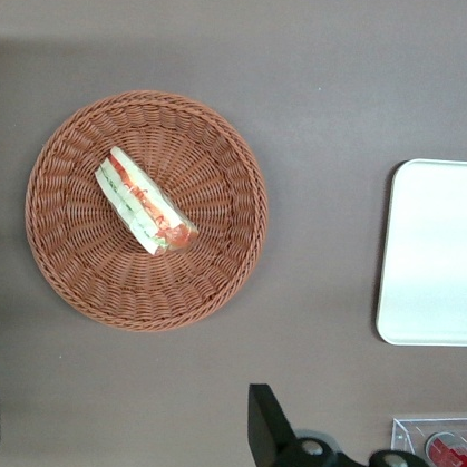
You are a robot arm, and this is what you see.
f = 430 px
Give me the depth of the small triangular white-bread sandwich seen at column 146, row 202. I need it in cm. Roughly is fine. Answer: 47 cm, roughly.
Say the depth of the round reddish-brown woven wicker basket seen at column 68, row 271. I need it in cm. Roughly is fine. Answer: 55 cm.
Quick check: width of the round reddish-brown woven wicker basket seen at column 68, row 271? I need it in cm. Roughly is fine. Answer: The round reddish-brown woven wicker basket seen at column 68, row 271: about 29 cm.
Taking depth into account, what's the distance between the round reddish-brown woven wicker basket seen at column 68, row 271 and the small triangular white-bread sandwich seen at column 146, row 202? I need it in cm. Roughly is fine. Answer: My estimate is 15 cm.
